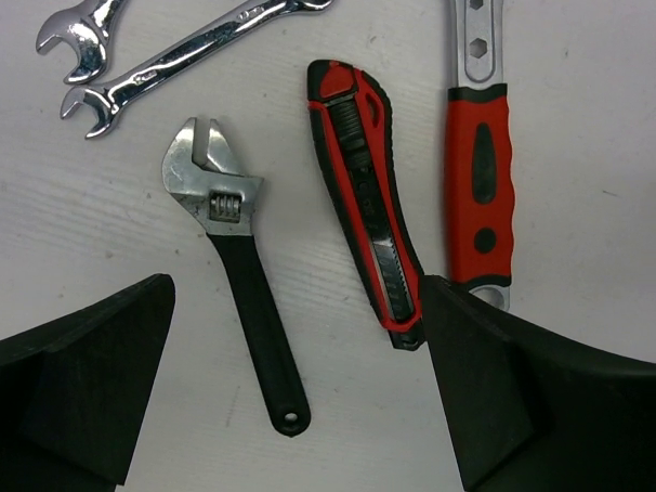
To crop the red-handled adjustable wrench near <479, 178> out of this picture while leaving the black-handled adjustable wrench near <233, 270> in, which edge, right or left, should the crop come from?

right

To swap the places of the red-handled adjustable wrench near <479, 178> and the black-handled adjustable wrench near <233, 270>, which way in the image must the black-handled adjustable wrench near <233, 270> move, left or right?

right

